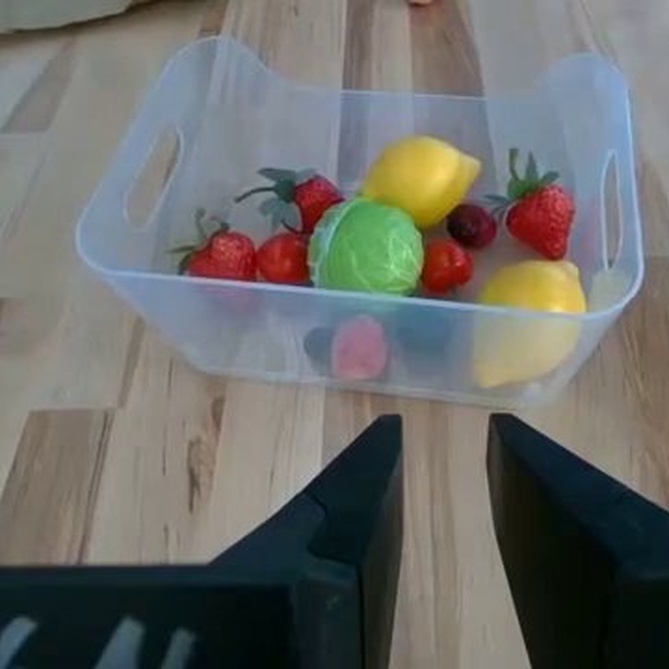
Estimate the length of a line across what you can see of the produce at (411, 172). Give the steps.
Physical span ~ 4.4 cm
Endpoints: (380, 155), (459, 200)
Span in pixels = sqrt((459 - 380)**2 + (200 - 155)**2) = 91 px
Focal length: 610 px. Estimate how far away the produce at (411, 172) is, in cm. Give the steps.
Distance from the camera = focal length * physical span / span in pixels = 610 * 4.4 / 91 = 29.5 cm
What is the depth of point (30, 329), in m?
0.290
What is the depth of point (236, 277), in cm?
28.1
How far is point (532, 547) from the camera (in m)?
0.081
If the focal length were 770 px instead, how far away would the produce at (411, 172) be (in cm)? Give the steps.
Distance from the camera = focal length * physical span / span in pixels = 770 * 4.4 / 91 = 37.2 cm
